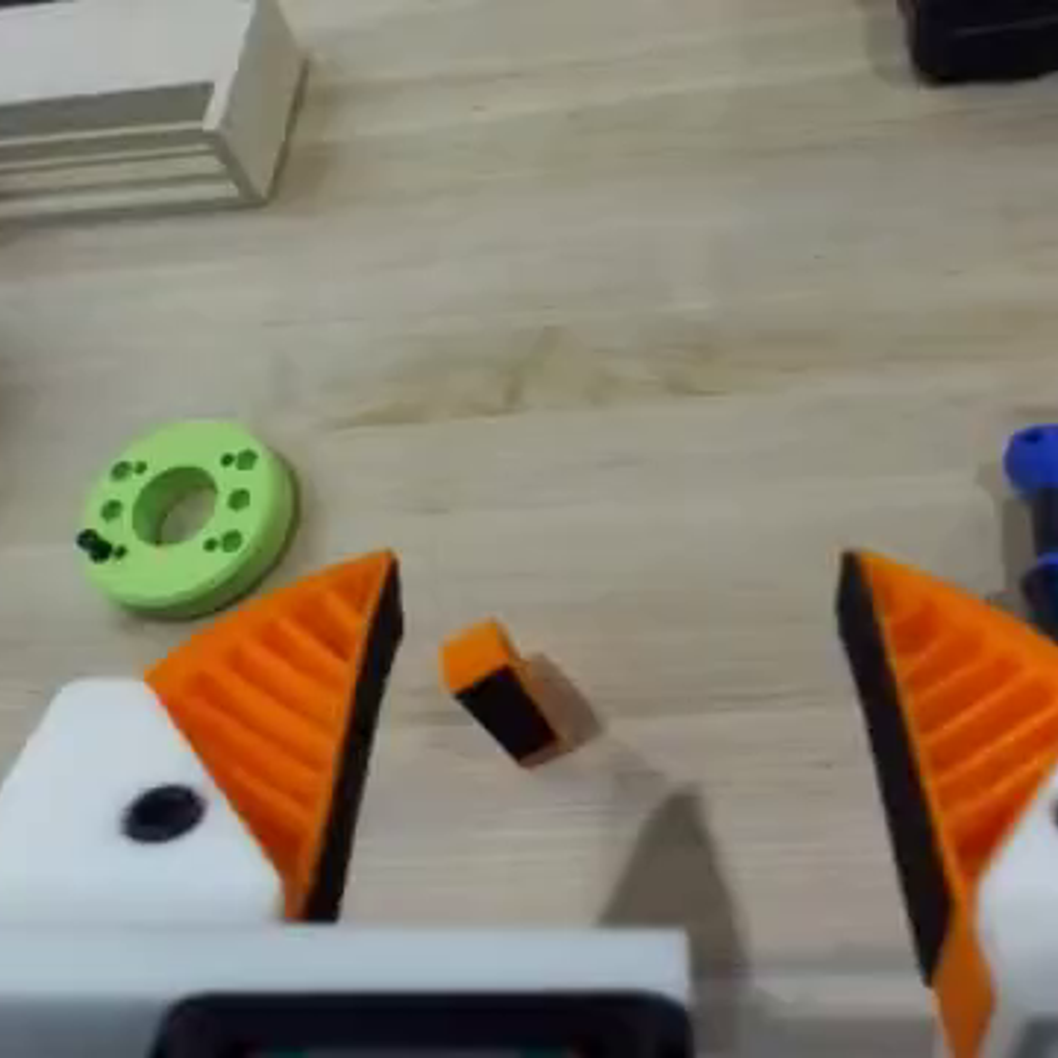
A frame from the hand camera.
[request] Give me the width of the green disc, please. Tell me briefly.
[reply] Just about 85 millimetres.
[request] What distance is the green disc from the camera at? Answer in a sentence.
[reply] The camera is 432 millimetres from the green disc.
